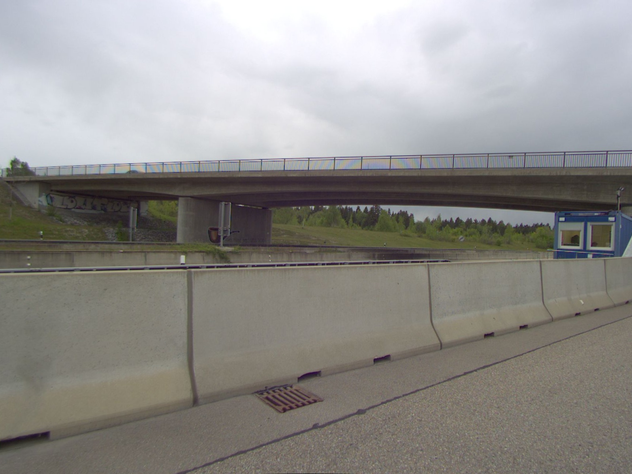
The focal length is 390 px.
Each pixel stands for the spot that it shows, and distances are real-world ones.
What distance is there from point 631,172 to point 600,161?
184cm

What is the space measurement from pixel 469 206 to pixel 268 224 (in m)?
24.8

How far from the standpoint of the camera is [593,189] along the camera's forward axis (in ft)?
95.4

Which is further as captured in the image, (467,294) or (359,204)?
(359,204)

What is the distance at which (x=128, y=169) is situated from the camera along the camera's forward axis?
146 ft

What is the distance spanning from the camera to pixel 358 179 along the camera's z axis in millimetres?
35089

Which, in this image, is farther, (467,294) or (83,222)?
(83,222)

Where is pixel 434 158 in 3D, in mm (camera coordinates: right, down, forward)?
(9549, -6020, 31425)

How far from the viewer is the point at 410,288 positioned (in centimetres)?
539

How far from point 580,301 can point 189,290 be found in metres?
8.39

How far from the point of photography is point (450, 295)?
595cm

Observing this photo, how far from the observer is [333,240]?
69110mm

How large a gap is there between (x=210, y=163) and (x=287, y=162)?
29.3 ft

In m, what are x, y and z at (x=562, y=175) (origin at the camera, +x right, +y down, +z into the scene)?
(17.86, -4.26, 28.40)

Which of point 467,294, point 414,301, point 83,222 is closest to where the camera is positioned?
point 414,301

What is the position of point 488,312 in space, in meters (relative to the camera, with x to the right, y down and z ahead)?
(2.86, 1.21, 6.50)

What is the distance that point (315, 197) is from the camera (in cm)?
4302

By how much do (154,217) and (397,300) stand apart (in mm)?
63701

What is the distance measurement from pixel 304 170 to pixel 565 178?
72.3 ft

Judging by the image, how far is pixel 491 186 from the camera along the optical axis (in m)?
31.6

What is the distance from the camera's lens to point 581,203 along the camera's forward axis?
1327 inches

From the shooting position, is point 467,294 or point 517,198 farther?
point 517,198

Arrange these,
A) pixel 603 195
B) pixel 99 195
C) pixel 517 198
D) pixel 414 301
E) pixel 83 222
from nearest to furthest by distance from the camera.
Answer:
pixel 414 301, pixel 603 195, pixel 517 198, pixel 83 222, pixel 99 195
